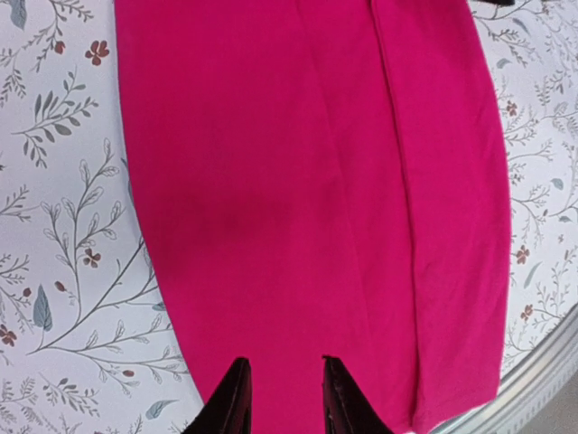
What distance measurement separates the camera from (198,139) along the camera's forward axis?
0.157 m

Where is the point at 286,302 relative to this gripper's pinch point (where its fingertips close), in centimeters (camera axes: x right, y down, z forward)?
(0.0, 0.0, 7.9)

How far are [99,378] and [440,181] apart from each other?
0.265 meters

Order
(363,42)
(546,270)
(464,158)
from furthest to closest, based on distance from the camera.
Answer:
(546,270) > (464,158) > (363,42)

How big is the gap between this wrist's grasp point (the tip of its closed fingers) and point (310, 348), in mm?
93

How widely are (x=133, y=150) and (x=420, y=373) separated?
0.248 meters

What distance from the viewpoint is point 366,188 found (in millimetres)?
175

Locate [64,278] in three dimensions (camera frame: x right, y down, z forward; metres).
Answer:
(-0.138, 0.040, 0.154)

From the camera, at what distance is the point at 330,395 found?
0.077 meters

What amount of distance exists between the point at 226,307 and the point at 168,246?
4.8cm

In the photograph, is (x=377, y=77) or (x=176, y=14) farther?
(x=377, y=77)

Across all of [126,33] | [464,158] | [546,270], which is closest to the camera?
[126,33]

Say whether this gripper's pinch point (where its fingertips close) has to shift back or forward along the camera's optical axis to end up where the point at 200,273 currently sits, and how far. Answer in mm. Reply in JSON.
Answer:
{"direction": "forward", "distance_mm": 71}

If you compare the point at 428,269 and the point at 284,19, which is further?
the point at 428,269

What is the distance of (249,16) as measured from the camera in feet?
0.501

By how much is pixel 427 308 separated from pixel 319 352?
0.081 m

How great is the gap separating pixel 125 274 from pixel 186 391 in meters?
0.087

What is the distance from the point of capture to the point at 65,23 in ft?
0.451

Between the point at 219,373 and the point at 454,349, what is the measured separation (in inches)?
6.95

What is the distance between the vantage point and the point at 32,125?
5.58 inches

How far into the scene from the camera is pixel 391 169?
0.177 metres

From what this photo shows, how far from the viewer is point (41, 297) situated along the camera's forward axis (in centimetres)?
15.2

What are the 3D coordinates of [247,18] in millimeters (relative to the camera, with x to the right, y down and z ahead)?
(-22, -112, 153)

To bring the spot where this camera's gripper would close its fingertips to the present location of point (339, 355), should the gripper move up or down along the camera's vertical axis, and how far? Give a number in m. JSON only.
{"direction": "down", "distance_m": 0.041}

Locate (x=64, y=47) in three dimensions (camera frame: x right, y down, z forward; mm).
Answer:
(-140, -104, 140)

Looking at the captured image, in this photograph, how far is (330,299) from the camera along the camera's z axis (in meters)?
0.177
